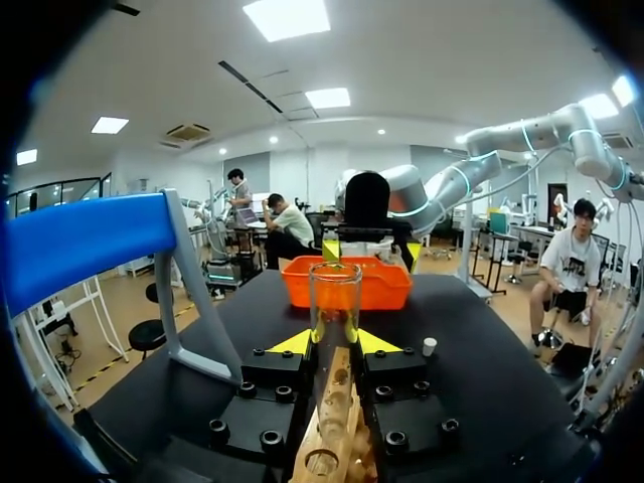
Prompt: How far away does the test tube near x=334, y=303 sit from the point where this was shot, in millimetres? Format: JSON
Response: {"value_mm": 80}

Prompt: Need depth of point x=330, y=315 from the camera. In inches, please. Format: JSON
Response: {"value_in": 3.2}

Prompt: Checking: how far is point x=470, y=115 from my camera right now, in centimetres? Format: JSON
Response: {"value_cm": 251.1}

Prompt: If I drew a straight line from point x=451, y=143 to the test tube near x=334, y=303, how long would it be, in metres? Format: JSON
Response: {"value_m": 5.548}

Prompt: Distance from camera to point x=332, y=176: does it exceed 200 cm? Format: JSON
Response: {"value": true}

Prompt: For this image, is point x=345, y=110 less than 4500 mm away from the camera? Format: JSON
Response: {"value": true}

